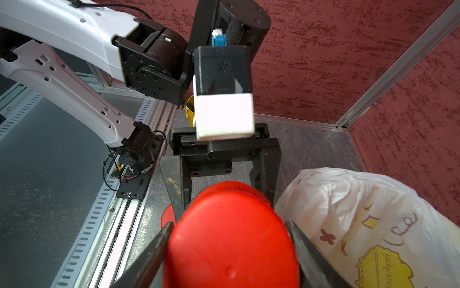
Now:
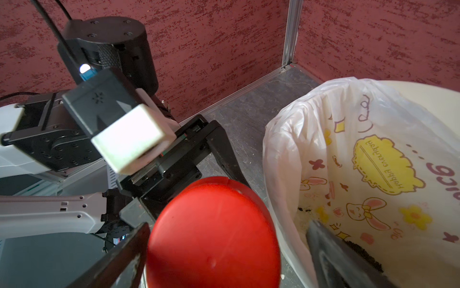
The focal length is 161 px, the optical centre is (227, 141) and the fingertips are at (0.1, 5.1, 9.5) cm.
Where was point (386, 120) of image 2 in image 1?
[420, 251]
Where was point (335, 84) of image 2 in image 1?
[391, 183]
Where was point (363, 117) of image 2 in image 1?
[397, 230]
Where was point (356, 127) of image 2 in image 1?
[384, 234]
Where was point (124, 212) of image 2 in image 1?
[164, 160]
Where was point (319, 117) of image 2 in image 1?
[360, 201]
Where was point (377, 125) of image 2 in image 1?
[407, 248]
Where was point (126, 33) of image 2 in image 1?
[255, 20]
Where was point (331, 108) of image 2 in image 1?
[375, 202]
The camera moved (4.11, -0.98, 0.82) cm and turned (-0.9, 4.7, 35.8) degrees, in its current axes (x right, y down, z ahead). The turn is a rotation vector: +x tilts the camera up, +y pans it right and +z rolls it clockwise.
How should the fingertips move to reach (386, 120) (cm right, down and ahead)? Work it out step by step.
Same point in image 1: (420, 251)
Lens distortion: small, but non-square pixels can throw off triangulation
Depth by eye ≈ 21.6 cm
Right of the camera ≈ 21.4 cm
Down from the camera ≈ -2.5 cm
Offset = (right, down, depth) - fingertips = (21.4, -2.5, 21.6) - (0.1, 5.1, 9.5) = (21.3, -7.6, 12.1) cm
Would closing now pinch that exact spot? no
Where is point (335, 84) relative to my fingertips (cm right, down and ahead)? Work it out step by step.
Same point in image 1: (391, 183)
Lens distortion: small
Without the rotation = (391, 183) rotated by (0.9, -4.7, -35.8) degrees = (360, 85)
Parallax in x = 360 - 335 = 25 px
Pixels from centre = 360 - 227 = 133 px
Depth = (focal length · move right - pixels from centre · move ahead) / parallax = (161 · 4.11 - 133 · 0.82) / 25 = (661.71 - 109.06) / 25 = 552.65 / 25 = 22.1 cm
Right of the camera ≈ 14.8 cm
Down from the camera ≈ -7.2 cm
Offset = (right, down, depth) - fingertips = (14.8, -7.2, 22.1) - (0.1, 5.1, 9.5) = (14.7, -12.3, 12.6) cm
Would closing now pinch that exact spot? no
